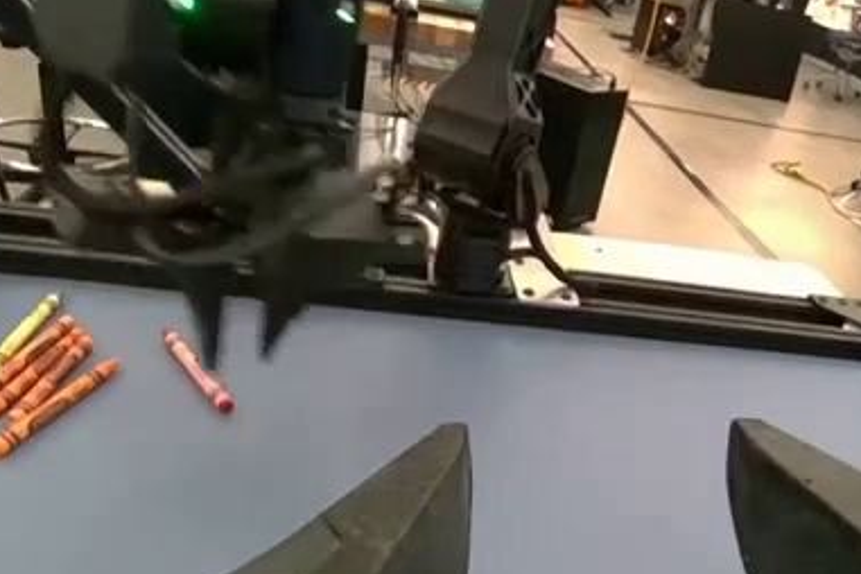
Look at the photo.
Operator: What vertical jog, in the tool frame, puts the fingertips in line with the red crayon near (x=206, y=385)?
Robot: 121 mm down
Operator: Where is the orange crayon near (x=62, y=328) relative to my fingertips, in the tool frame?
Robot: 289 mm to the left, then 93 mm down, then 318 mm forward
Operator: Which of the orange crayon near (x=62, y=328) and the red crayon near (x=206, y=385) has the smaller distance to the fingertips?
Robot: the red crayon
